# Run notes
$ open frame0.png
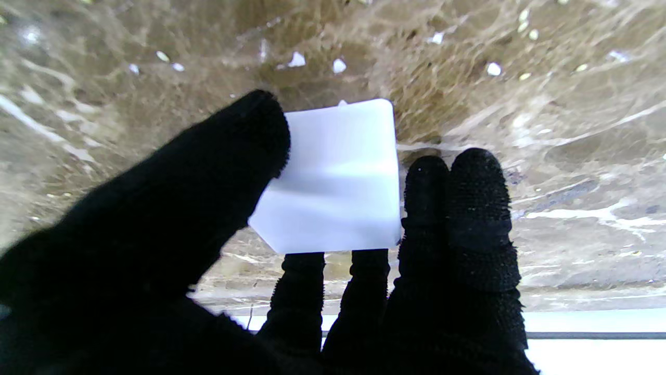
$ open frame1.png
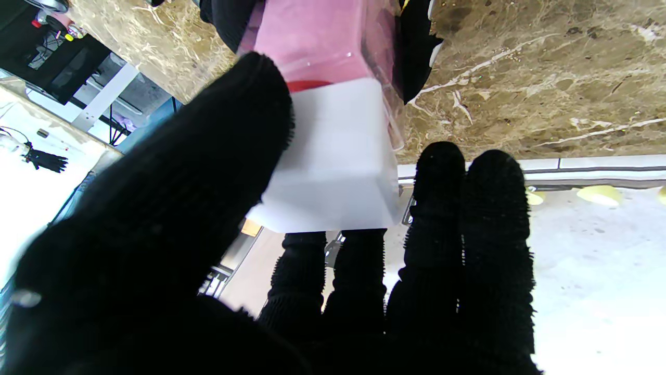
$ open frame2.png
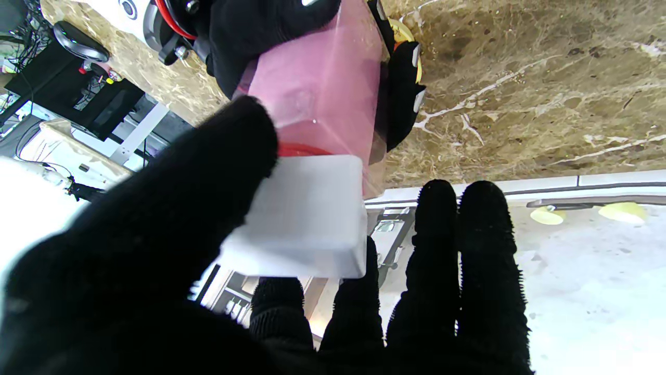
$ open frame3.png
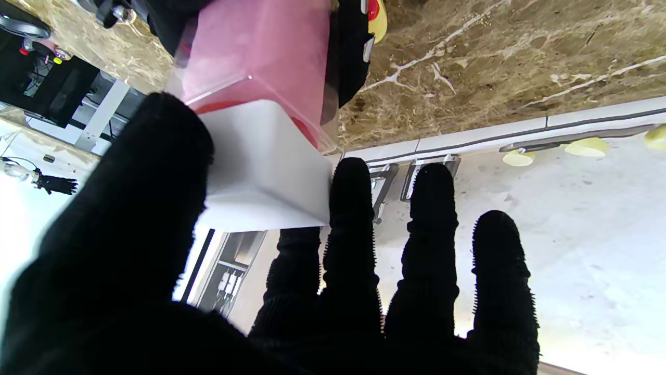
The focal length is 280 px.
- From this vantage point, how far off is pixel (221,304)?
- around 33.2 inches
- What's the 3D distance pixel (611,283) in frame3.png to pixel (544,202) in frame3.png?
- around 4.8 inches
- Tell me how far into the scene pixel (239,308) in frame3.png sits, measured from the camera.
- around 30.2 inches
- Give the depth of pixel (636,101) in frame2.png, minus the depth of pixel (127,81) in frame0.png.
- 8.2 inches
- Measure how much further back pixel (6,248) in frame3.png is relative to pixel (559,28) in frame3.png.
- around 71.9 inches
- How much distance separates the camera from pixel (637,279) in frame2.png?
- around 12.1 inches
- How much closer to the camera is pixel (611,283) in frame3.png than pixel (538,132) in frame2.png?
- 3.6 inches
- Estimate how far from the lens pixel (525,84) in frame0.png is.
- around 3.8 inches
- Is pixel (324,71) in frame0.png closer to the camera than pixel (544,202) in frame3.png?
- yes
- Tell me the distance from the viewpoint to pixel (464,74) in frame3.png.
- around 15.9 inches
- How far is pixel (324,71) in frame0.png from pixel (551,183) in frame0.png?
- around 5.0 inches
